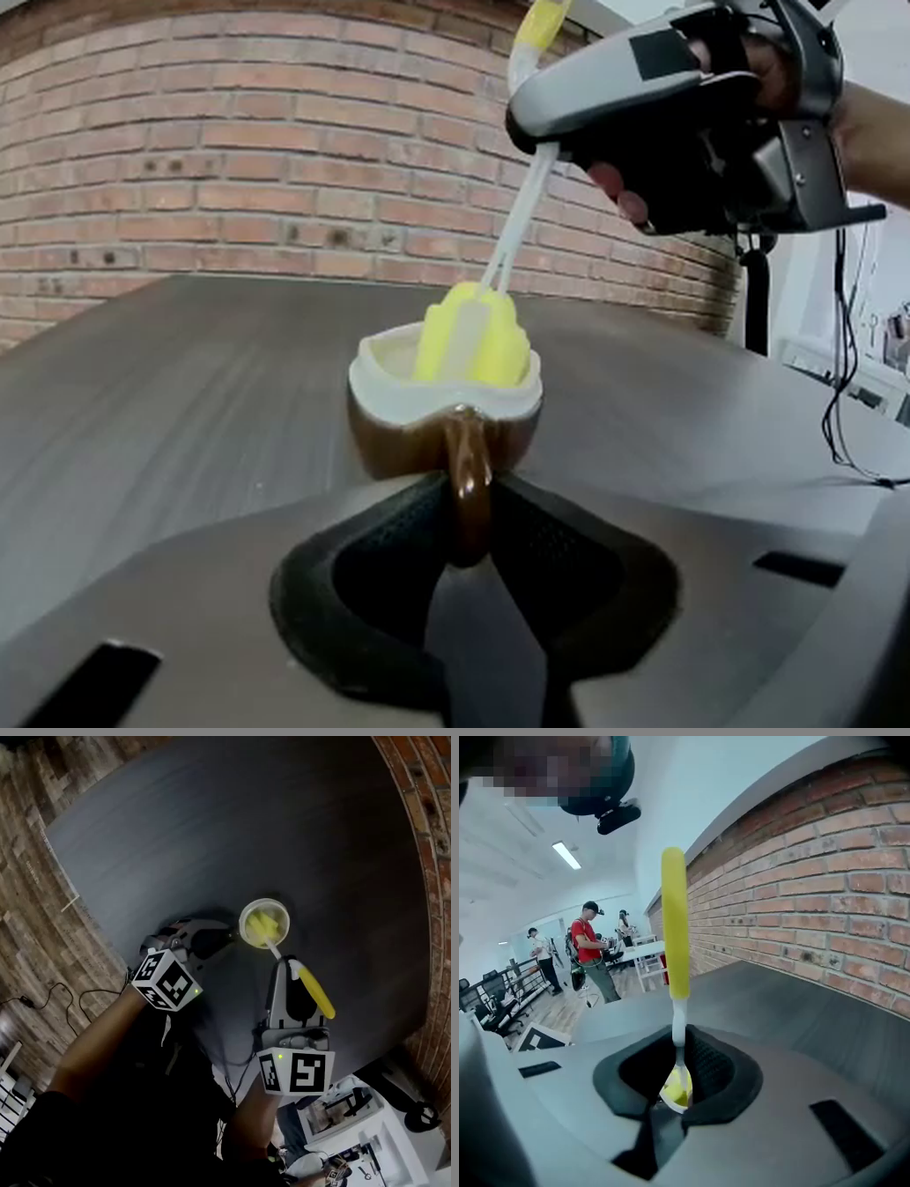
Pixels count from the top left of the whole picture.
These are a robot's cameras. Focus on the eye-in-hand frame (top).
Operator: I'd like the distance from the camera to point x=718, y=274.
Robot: approx. 901 mm
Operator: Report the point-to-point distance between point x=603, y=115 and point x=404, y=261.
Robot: approx. 558 mm
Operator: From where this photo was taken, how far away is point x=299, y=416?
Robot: approx. 195 mm
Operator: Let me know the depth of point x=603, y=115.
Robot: approx. 82 mm
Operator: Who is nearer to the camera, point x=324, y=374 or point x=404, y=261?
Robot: point x=324, y=374
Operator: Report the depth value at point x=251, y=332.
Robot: approx. 301 mm
